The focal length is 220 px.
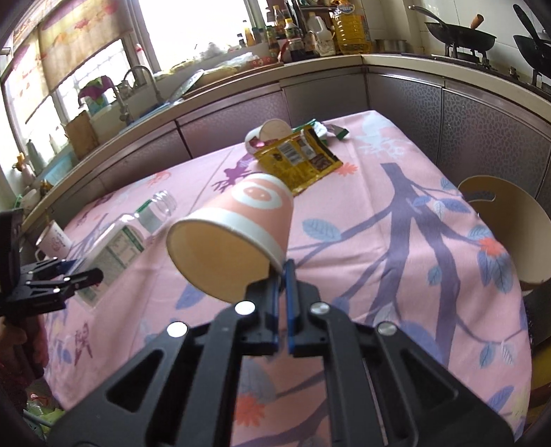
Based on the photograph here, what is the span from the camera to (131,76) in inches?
33.48

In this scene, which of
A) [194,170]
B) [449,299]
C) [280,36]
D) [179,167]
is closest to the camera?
[449,299]

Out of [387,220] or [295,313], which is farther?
[387,220]

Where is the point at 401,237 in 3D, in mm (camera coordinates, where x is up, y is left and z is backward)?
(-14, -113, -172)

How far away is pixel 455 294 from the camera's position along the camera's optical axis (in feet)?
0.38

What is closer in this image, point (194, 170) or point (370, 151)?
point (370, 151)

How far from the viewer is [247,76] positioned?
0.60 metres

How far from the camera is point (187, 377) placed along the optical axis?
0.06 metres

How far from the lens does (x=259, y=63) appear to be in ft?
2.91

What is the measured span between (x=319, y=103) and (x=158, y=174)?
622 mm

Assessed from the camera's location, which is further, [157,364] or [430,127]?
[430,127]

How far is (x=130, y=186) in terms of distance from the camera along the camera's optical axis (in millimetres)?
525

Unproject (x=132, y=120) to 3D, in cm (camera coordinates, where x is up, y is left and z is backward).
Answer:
(53.5, 75.8, -86.6)

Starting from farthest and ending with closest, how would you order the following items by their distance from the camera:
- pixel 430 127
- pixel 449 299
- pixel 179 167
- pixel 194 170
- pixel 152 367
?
1. pixel 430 127
2. pixel 179 167
3. pixel 194 170
4. pixel 449 299
5. pixel 152 367

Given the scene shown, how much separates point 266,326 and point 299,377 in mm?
86

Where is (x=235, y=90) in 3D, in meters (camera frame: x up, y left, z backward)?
(0.440, 0.135, -0.617)

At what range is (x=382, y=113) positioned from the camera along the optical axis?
0.73 meters

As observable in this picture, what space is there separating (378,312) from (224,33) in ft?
4.69

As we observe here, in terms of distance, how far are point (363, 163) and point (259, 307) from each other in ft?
0.83

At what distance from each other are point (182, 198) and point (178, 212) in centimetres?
4.2

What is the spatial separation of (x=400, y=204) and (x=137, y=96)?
131.9cm

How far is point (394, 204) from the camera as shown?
0.665ft

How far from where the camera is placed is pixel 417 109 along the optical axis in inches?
21.26
